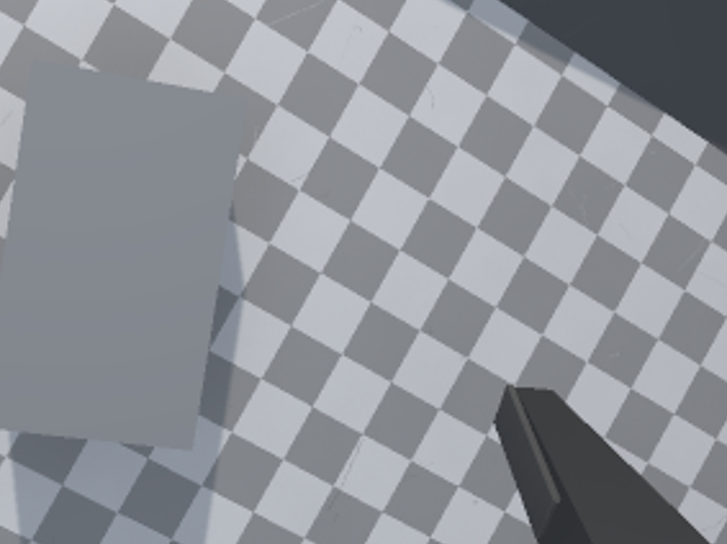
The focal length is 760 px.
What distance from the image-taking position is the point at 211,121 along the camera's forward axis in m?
0.188

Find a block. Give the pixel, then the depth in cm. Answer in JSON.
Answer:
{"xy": [111, 257], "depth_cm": 18.2}

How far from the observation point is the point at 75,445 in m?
0.226

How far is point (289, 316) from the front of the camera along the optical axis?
24.6 centimetres

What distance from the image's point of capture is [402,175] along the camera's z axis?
0.256 metres
